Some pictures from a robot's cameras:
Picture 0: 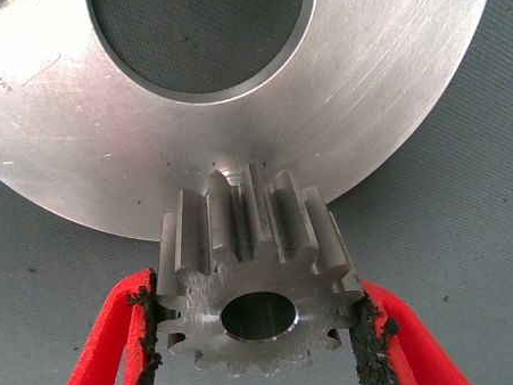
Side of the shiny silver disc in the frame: left.
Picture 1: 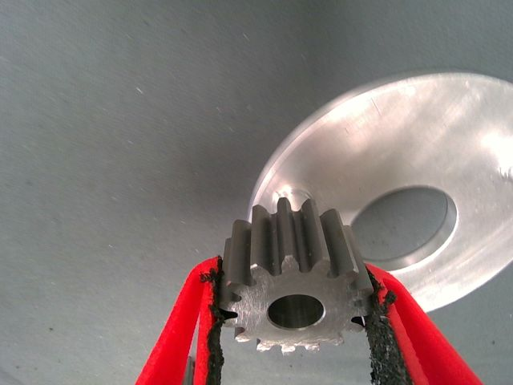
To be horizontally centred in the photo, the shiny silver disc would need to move left.
